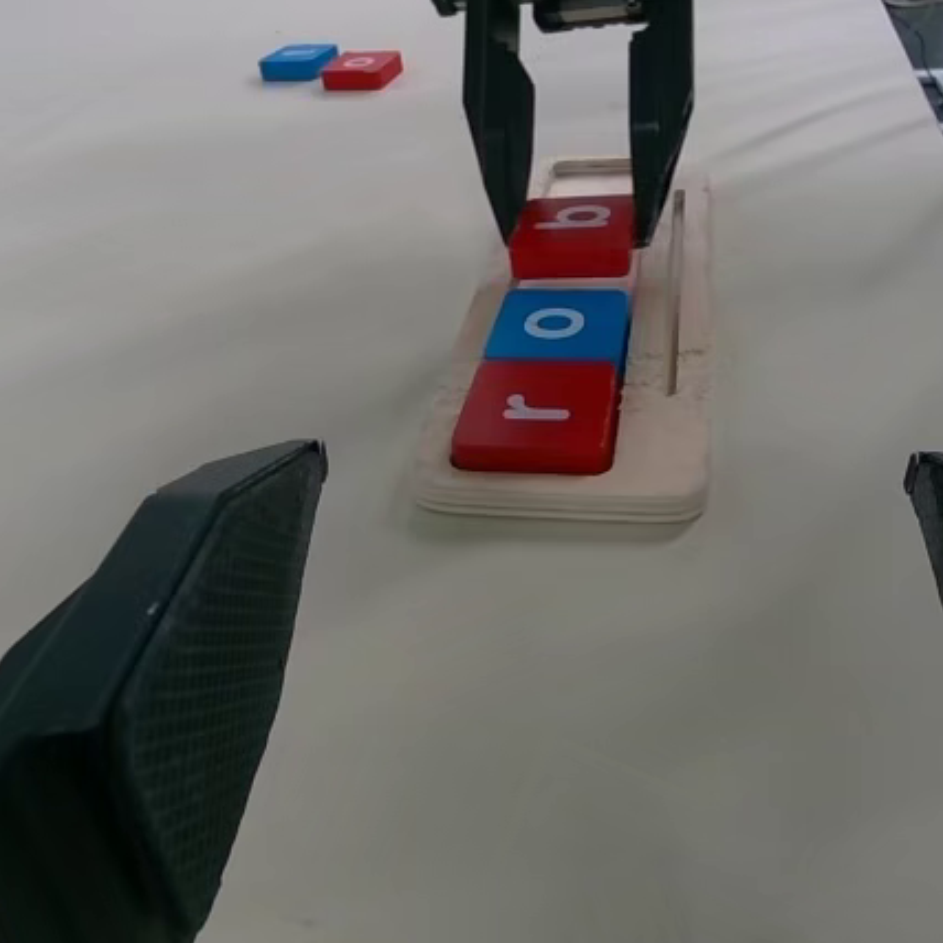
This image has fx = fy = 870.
Would you mind estimating how wide the red block at (536, 417) is? Give it in centimeters. Reply in plain English. -> I'd say 3 centimetres.
